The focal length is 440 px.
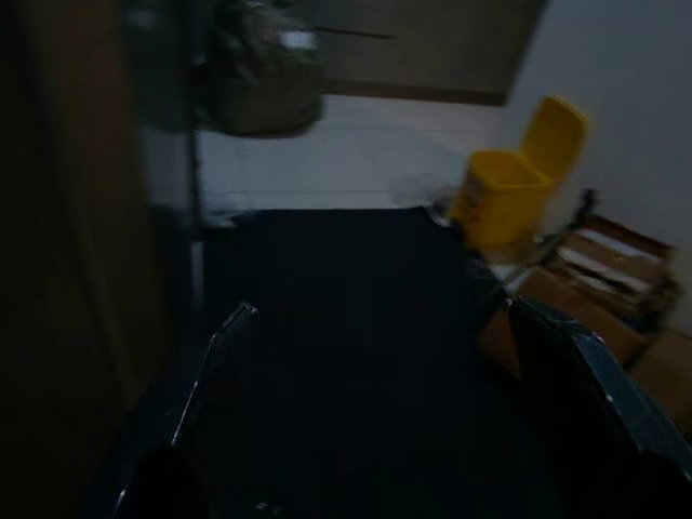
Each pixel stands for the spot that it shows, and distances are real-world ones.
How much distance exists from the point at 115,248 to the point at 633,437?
1.203 ft

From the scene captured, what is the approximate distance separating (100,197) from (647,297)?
39.36 inches

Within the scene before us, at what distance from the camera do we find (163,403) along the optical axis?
0.070 meters

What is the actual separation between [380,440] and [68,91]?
2.616 ft

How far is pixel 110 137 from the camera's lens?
0.979ft

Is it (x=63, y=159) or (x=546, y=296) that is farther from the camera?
(x=546, y=296)

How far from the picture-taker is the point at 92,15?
0.822ft

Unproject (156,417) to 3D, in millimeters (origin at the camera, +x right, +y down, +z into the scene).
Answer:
(-30, 25, 68)

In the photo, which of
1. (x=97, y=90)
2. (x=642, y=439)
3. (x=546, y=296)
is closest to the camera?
(x=642, y=439)

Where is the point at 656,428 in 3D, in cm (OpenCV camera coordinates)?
(4.7, 2.6, 6.6)

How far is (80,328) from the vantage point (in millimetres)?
385

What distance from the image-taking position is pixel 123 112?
0.293 metres

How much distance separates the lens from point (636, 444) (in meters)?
0.064

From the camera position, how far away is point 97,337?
397 mm

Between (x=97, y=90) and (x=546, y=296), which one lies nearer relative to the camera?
(x=97, y=90)

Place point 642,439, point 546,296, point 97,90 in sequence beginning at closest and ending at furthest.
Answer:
point 642,439 < point 97,90 < point 546,296

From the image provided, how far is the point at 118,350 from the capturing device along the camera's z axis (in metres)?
0.412

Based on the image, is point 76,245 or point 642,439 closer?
point 642,439

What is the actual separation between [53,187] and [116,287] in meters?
0.100

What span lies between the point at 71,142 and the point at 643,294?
39.11 inches

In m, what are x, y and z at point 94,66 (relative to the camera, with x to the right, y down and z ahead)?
(-0.155, -0.117, 0.267)

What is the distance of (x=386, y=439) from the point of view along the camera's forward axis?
0.879 metres
